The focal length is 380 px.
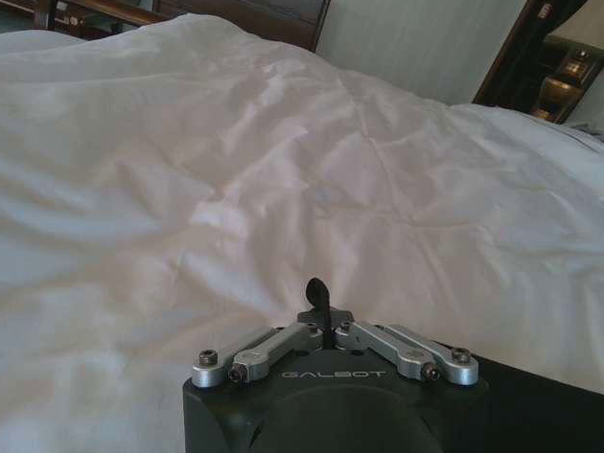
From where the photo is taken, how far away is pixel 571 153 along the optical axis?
103.8 cm

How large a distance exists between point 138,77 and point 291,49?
83.2 centimetres

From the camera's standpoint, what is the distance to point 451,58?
3286mm

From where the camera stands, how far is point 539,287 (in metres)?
0.383

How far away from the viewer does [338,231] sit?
0.329 metres

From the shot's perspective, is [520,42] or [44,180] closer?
[44,180]

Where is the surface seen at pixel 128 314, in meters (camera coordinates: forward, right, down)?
(0.203, -0.093, 0.048)

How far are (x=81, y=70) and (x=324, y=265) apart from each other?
36.5 cm

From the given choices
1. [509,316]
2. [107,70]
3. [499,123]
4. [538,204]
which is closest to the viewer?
[509,316]

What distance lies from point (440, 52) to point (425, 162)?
3.137 m

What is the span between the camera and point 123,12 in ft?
4.289

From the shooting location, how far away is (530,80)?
124.42 inches

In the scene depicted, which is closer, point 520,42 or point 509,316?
point 509,316

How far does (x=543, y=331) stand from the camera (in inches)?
12.61

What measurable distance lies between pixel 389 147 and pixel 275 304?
0.435 metres

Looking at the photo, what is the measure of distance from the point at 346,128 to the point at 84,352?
531mm

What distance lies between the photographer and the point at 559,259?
1.556ft

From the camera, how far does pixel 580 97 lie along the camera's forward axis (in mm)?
2274

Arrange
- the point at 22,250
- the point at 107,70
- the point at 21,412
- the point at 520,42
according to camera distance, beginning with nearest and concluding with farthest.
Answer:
the point at 21,412 → the point at 22,250 → the point at 107,70 → the point at 520,42

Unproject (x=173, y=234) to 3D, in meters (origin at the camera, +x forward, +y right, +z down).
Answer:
(0.283, -0.096, 0.006)

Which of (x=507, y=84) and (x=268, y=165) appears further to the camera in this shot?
(x=507, y=84)

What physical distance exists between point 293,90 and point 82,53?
1.232 ft

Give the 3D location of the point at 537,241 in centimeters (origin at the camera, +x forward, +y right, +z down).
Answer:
(49.2, 30.8, 2.0)
